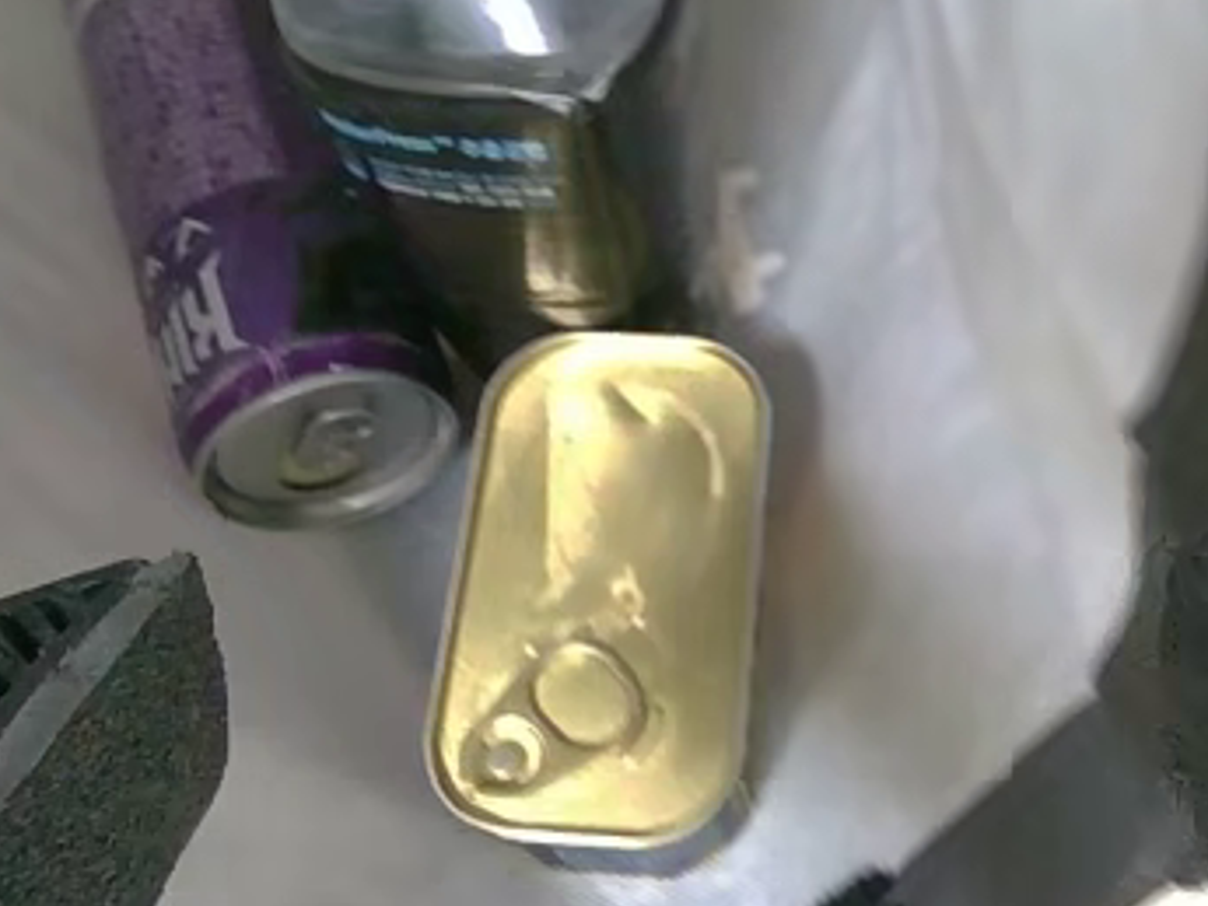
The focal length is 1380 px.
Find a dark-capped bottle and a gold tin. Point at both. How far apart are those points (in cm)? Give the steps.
Dark-capped bottle: at (495, 15), depth ≈ 19.8 cm
Gold tin: at (611, 582), depth ≈ 24.8 cm
Offset across the image ≈ 8.6 cm
Depth offset = 24.8 - 19.8 = 5.0 cm
Total distance = sqrt(offset across the image^2 + depth offset^2) = sqrt(8.6^2 + 5.0^2) = 9.9 cm
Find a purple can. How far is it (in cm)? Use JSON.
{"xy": [236, 187], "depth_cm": 27.7}
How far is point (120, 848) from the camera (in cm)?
9.7
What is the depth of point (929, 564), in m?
0.302
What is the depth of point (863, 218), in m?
0.341
